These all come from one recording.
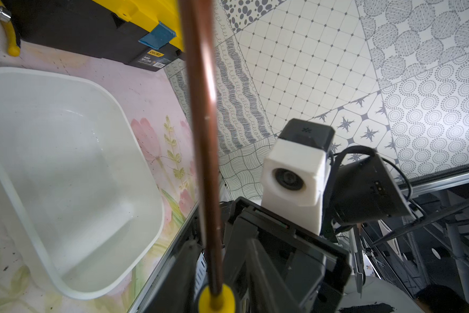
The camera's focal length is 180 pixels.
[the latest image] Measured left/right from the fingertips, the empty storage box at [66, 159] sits 22.4 centimetres left.
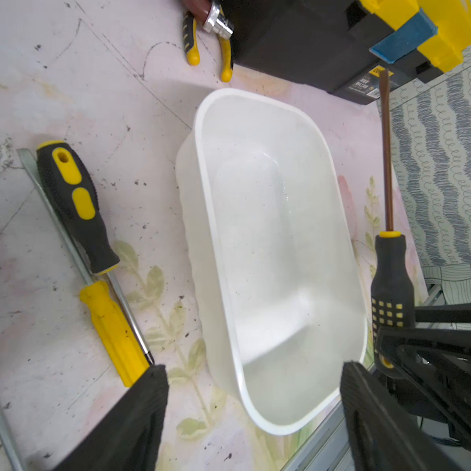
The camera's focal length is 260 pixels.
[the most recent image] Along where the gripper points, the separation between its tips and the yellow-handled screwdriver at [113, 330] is 6.4 centimetres.
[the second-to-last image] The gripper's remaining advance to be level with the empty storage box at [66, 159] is 16.1 centimetres.
